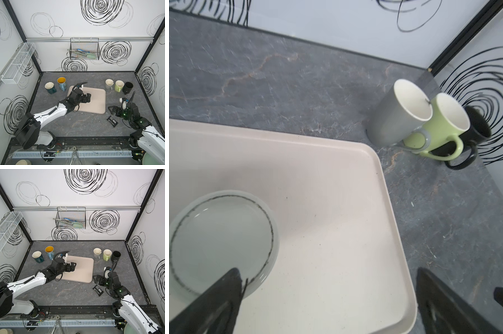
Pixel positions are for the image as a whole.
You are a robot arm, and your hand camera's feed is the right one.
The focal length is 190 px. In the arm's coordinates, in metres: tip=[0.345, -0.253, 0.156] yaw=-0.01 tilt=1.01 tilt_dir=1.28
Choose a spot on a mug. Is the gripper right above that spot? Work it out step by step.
Mug: at (394, 120)
Going straight down, the gripper lands at: (275, 276)
Offset right in the picture ~ 0.154 m
Offset up in the picture ~ 0.214 m
Picture right, in the arm's axes = (cos(yaw), sin(yaw)) = (cos(-0.01), sin(-0.01)) = (1.000, -0.010)
Picture up, in the arm's axes = (-sin(yaw), cos(yaw)) = (0.010, 1.000)
Move = offset right * picture right + offset up * picture up = 0.154 * (1.000, -0.010) + 0.214 * (0.010, 1.000) = (0.156, 0.212) m
Goal = tip + move = (0.345, -0.253) + (0.156, 0.212) = (0.501, -0.041) m
Distance to move = sqrt(0.156**2 + 0.212**2) = 0.263 m
Lined up (within 0.02 m)? 0.263 >= 0.02, so no
